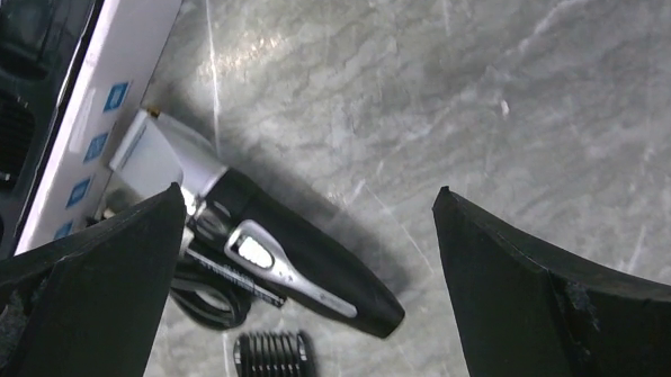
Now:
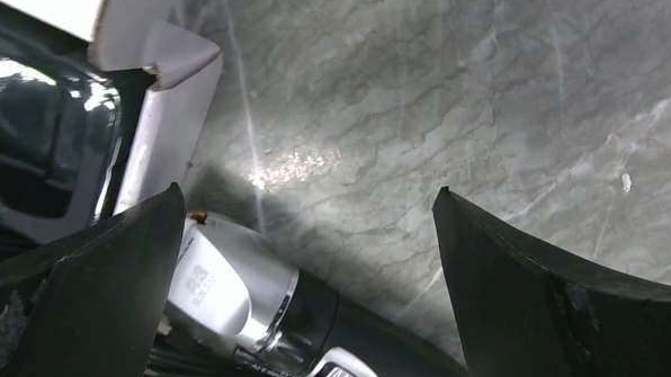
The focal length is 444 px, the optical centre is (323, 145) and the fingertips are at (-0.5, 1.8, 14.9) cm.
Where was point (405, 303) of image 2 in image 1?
[332, 215]
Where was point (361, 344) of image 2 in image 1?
[275, 227]
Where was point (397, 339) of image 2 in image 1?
[315, 235]
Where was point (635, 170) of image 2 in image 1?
[510, 98]
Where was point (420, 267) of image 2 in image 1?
[344, 181]
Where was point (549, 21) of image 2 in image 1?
out of view
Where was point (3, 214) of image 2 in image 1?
[0, 77]
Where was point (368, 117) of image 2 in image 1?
[302, 46]
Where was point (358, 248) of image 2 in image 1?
[293, 161]
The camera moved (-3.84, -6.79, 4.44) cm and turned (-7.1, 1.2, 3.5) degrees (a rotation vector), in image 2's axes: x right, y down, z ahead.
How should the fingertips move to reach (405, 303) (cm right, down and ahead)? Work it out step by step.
Match in image 1: (332, 215)
Lens distortion: small
With the camera's turn undone = (332, 215) rotated by (7.1, -1.2, -3.5) degrees = (325, 159)
Disparity in y = 159 - 303 = -144 px
Pixels from centre = 159 - 145 = 14 px
Depth = (focal length * move down - pixels from centre * move ahead) / disparity = (444 * (-6.79) - 14 * 4.44) / (-144) = (-3014.76 - 62.16) / (-144) = -3076.92 / (-144) = 21.4 cm
Right of the camera = (x - centre x) * depth / focal length = (405 - 323) * 21.4 / 444 = 4.0 cm
Down from the camera = (y - centre y) * depth / focal length = (303 - 145) * 21.4 / 444 = 7.6 cm
From the fingertips = (right, down, depth) - fingertips = (4.0, 7.6, 21.4) - (-0.5, 1.8, 14.9) = (4.5, 5.8, 6.5) cm
Between the fingers? no
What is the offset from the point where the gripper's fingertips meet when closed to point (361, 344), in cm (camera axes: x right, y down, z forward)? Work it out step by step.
Match in image 1: (275, 227)
Lens distortion: small
With the camera's turn undone = (275, 227) rotated by (7.1, -1.2, -3.5) degrees = (270, 174)
Disparity in y = 174 - 344 = -170 px
Pixels from centre = 174 - 145 = 29 px
Depth = (focal length * move down - pixels from centre * move ahead) / disparity = (444 * (-6.79) - 29 * 4.44) / (-170) = (-3014.76 - 128.76) / (-170) = -3143.52 / (-170) = 18.5 cm
Right of the camera = (x - centre x) * depth / focal length = (361 - 323) * 18.5 / 444 = 1.6 cm
Down from the camera = (y - centre y) * depth / focal length = (344 - 145) * 18.5 / 444 = 8.3 cm
From the fingertips = (right, down, depth) - fingertips = (1.6, 8.3, 18.5) - (-0.5, 1.8, 14.9) = (2.1, 6.5, 3.6) cm
Between the fingers? no
